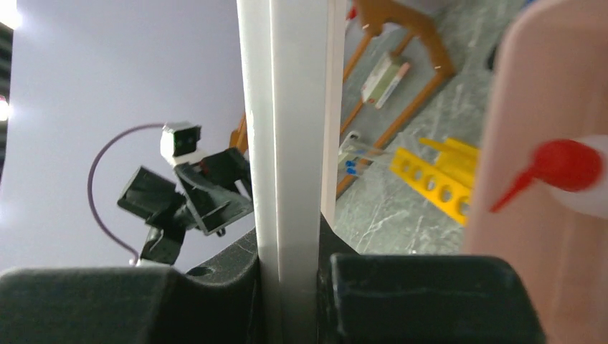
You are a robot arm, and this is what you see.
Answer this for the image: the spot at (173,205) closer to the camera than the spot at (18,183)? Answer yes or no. yes
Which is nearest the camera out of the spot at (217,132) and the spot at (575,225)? spot at (575,225)
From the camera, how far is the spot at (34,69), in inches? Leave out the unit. 31.3
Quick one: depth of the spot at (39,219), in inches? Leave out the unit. 33.6
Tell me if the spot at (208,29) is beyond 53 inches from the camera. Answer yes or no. no
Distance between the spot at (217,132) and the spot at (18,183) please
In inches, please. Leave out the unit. 21.4
